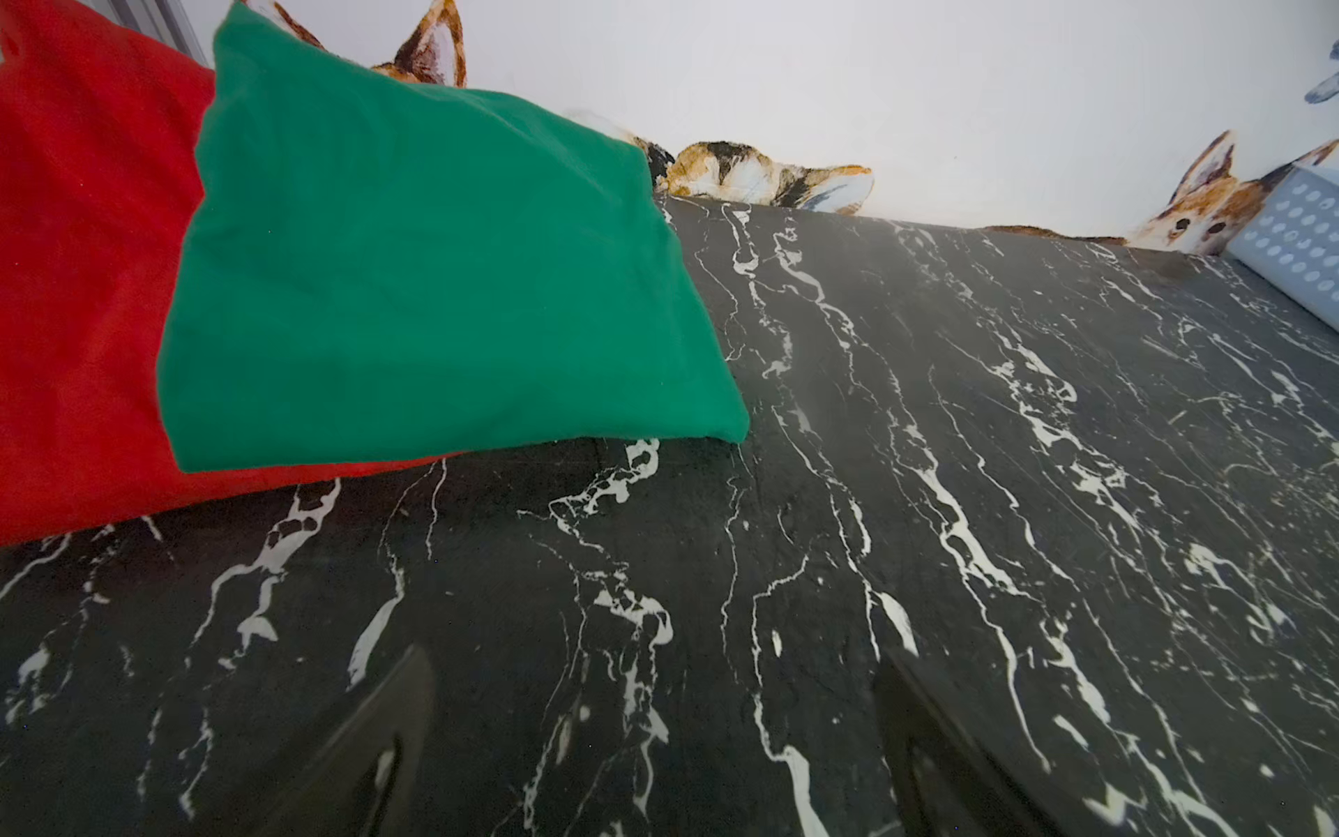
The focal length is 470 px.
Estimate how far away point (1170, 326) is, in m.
0.375
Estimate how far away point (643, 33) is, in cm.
34.4
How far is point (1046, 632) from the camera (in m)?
0.191
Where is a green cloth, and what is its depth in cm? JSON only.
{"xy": [434, 286], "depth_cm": 18.4}
